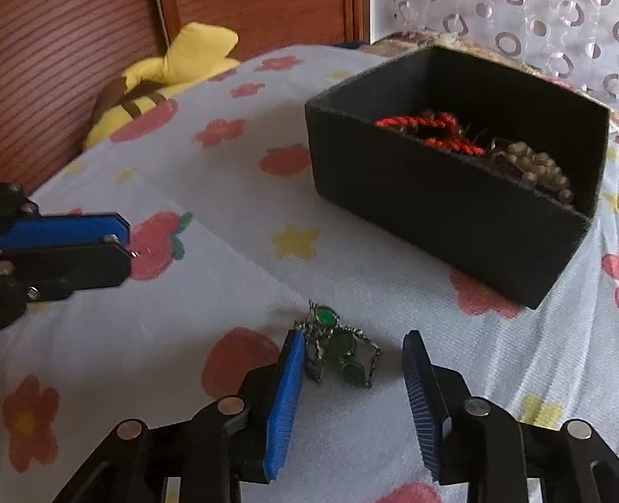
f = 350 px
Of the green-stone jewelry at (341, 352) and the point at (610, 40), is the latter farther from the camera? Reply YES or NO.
YES
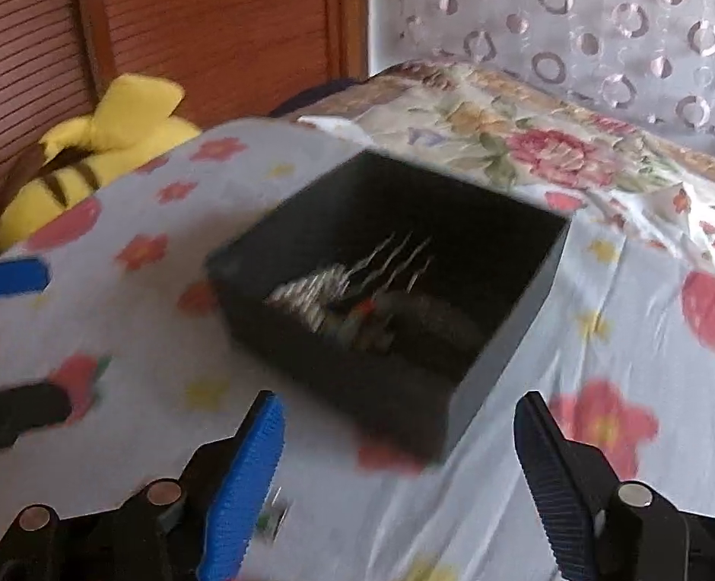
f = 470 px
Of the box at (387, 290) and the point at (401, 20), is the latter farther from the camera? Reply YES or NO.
YES
